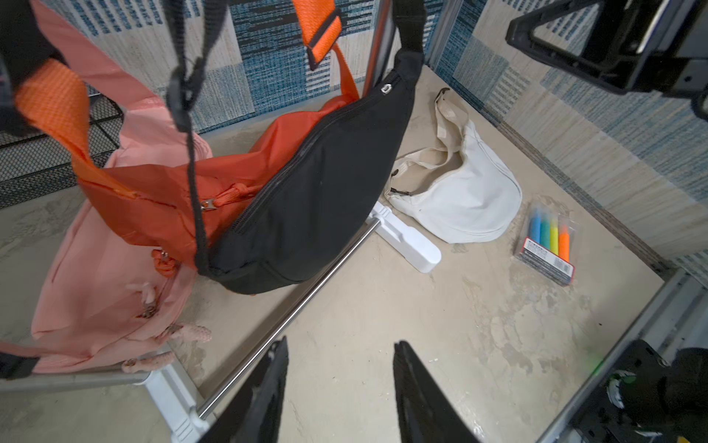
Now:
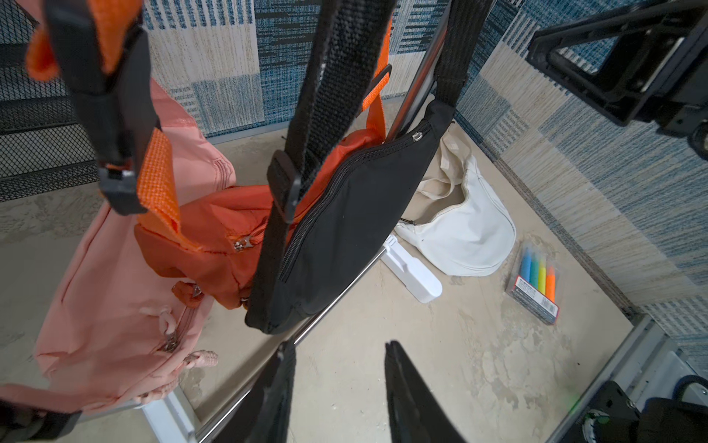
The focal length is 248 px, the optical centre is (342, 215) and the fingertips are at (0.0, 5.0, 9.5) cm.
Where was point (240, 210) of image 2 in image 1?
[204, 176]
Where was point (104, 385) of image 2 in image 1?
[78, 345]
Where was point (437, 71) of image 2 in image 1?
[396, 11]
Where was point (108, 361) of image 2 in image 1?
[86, 326]
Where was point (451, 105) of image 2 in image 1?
[419, 52]
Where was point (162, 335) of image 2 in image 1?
[142, 304]
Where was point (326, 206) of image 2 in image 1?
[295, 169]
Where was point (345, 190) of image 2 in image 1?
[319, 155]
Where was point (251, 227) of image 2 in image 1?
[216, 192]
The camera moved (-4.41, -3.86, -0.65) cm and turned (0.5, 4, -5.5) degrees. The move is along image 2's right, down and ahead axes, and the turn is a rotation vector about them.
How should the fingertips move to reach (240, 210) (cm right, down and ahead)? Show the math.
Same point in image 1: (204, 176)
Lens distortion: small
With the camera's turn undone = (204, 176) rotated by (-0.5, -4, 5.5) degrees = (185, 162)
Shift in x = 185 - 240 = -55 px
Pixels from centre = 185 - 342 = -157 px
Depth = (focal length * move right - pixels from centre * move ahead) / shift = (248 * (-4.41) - (-157) * (-0.65)) / (-55) = (-1093.68 - 102.05) / (-55) = -1195.73 / (-55) = 21.7 cm
Right of the camera = (x - centre x) * depth / focal length = (240 - 342) * 21.7 / 248 = -8.9 cm
Down from the camera = (y - centre y) * depth / focal length = (210 - 215) * 21.7 / 248 = -0.4 cm
From the fingertips = (right, down, depth) - fingertips = (-8.9, -0.4, 21.7) - (0.0, 5.0, 9.5) = (-8.9, -5.4, 12.2) cm
Between the fingers? no
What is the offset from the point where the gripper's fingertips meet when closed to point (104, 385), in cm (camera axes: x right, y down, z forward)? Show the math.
Same point in image 1: (78, 345)
Lens distortion: small
With the camera's turn undone = (78, 345) rotated by (-0.5, -4, 5.5) degrees = (24, 330)
Shift in x = 24 - 104 = -80 px
Pixels from centre = 24 - 342 = -318 px
Depth = (focal length * move right - pixels from centre * move ahead) / shift = (248 * (-4.41) - (-318) * (-0.65)) / (-80) = (-1093.68 - 206.7) / (-80) = -1300.38 / (-80) = 16.3 cm
Right of the camera: about -15.7 cm
Down from the camera: about 10.6 cm
From the fingertips = (right, down, depth) - fingertips = (-15.7, 10.6, 16.3) - (0.0, 5.0, 9.5) = (-15.7, 5.6, 6.8) cm
Between the fingers? no
